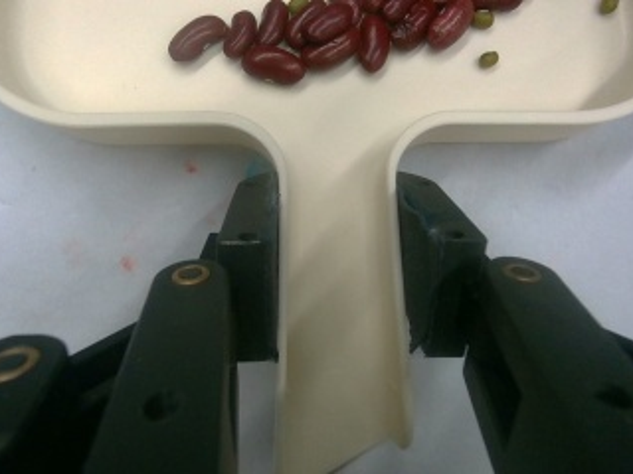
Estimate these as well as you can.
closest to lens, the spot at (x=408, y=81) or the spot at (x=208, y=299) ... spot at (x=208, y=299)
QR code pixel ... Not in view.
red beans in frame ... Yes.
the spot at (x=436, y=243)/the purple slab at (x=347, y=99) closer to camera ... Purple slab not found.
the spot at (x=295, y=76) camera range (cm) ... 10
